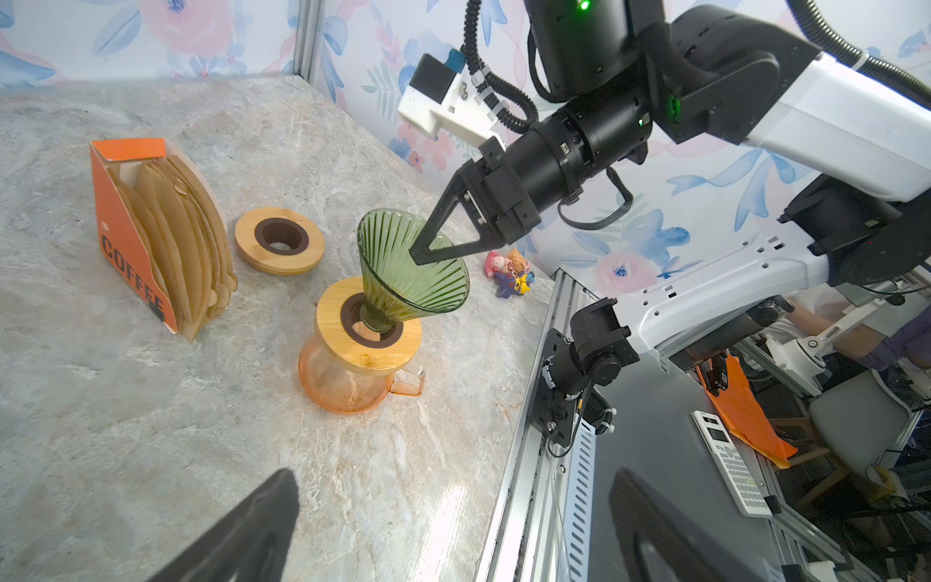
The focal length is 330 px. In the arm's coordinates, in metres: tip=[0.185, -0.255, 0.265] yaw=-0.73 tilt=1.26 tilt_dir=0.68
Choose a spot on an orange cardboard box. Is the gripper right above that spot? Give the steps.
Orange cardboard box: at (124, 251)
Spot straight below the gripper: (313, 580)
Gap right in the picture ≈ -0.232 m
Gap up in the picture ≈ 0.208 m
Picture right, in the arm's axes = (cos(yaw), sin(yaw)) = (cos(-0.73), sin(-0.73)) = (0.745, -0.667)
Picture up, in the arm's axes = (-sin(yaw), cos(yaw)) = (0.667, 0.745)
Move = gap right · picture right + gap up · picture up = -0.232 · (0.745, -0.667) + 0.208 · (0.667, 0.745) = (-0.034, 0.310) m
New position = tip + move = (0.185, -0.255) + (-0.034, 0.310) = (0.151, 0.055) m
Length of the move = √((-0.034)² + 0.310²) = 0.312 m
Lined up (within 0.02 m)? 0.312 ≥ 0.02, so no
